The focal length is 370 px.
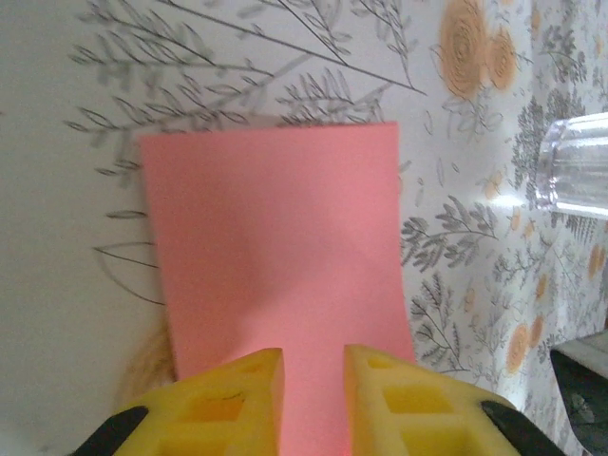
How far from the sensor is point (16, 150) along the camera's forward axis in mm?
68

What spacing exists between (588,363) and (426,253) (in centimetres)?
7.0

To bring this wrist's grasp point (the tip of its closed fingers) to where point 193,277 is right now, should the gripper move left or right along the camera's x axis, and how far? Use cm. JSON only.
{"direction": "left", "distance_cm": 3.1}

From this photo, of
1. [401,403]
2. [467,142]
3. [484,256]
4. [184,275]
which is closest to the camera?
[401,403]

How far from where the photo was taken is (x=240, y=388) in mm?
70

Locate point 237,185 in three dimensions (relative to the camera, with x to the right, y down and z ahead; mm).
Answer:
(-19, -11, 99)

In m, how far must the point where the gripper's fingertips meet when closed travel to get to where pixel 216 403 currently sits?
0.03

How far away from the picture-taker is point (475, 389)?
68mm

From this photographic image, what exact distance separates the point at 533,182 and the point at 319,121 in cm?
20.1

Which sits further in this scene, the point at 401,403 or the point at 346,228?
the point at 346,228

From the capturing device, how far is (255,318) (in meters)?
0.11

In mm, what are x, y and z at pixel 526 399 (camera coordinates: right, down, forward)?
(186, 145, 311)

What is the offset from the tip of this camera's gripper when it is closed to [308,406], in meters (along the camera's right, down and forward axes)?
(-0.001, 0.027, 0.033)

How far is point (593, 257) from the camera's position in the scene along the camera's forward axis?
40.5 centimetres

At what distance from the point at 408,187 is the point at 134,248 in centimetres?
10.8

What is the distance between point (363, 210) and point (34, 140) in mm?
98

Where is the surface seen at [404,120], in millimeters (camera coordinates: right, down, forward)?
(38, -42, 145)

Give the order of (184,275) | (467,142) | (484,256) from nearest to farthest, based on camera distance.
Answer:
(184,275) → (467,142) → (484,256)

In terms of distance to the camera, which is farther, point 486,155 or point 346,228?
point 486,155

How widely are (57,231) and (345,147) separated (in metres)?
0.09

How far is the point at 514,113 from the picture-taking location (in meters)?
0.21

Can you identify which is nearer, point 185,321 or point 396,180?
point 185,321

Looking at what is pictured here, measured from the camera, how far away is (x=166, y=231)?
3.48 inches

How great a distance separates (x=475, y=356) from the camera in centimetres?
22.4

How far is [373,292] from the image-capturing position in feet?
0.48

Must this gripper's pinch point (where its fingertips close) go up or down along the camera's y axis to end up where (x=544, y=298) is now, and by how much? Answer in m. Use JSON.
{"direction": "down", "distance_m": 0.024}

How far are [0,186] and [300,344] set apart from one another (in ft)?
0.29
